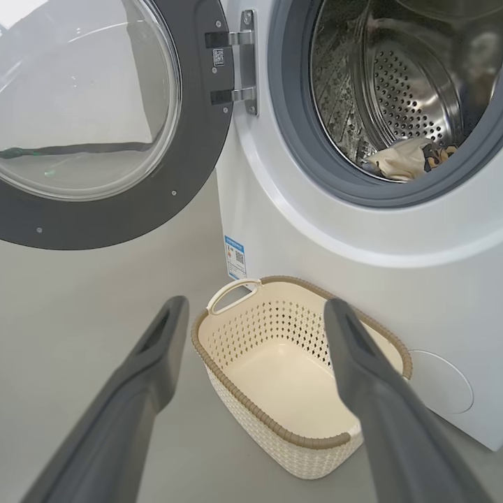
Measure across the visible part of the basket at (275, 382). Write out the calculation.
Physical span ≈ 27.8 cm
Edges: (253, 279), (295, 476)
Span in pixels = sqrt((295 - 253)^2 + (476 - 279)^2) = 201 px
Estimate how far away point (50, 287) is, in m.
0.823
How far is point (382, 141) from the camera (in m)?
0.654
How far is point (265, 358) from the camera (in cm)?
60.3
